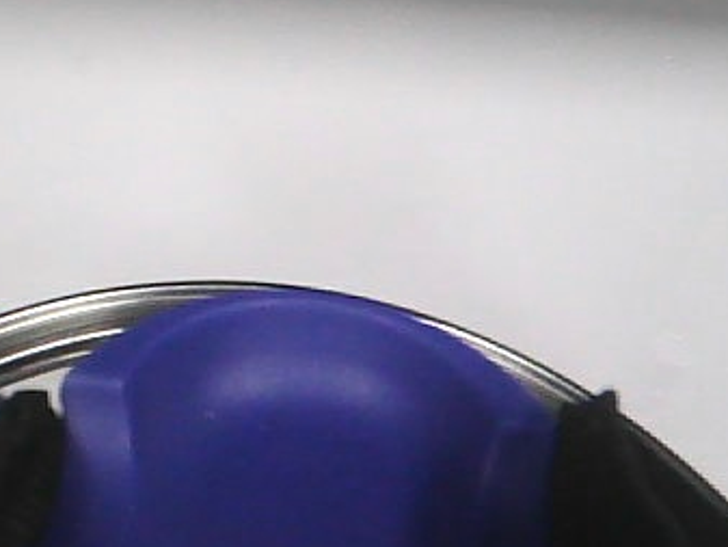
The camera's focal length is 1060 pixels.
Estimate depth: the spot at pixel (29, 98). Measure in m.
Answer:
Approx. 0.363 meters.
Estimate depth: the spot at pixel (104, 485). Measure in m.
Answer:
Approx. 0.110 meters.
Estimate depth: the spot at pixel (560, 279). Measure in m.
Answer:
Approx. 0.454 meters.
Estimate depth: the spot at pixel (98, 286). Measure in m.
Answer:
Approx. 0.407 meters.
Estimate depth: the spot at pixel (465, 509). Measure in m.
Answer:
Approx. 0.118 meters.
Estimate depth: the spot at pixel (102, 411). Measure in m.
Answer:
Approx. 0.114 meters.
